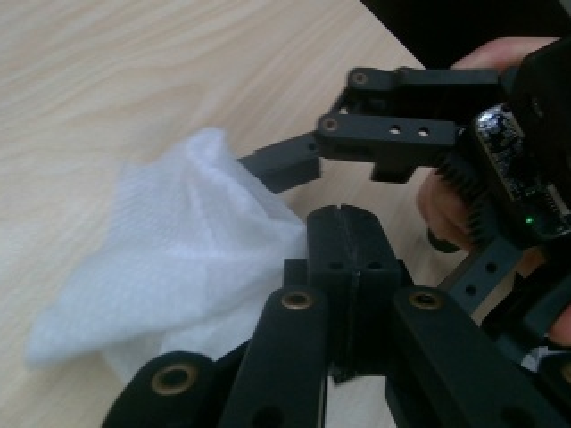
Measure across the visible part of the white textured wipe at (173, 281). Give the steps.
Physical size ≈ 7.9 cm
Endpoints: (119, 375), (241, 165)
Apparent size = sqrt((241 - 119)^2 + (375 - 165)^2) = 243 px
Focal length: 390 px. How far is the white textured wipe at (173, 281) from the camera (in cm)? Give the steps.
Depth = focal length * physical size / apparent size = 390 * 7.9 / 243 = 12.7 cm
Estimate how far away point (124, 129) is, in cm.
17.3
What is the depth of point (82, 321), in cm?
11.1
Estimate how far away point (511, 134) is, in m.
0.124
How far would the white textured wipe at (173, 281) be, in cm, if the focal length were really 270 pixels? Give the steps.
Depth = focal length * physical size / apparent size = 270 * 7.9 / 243 = 8.8 cm
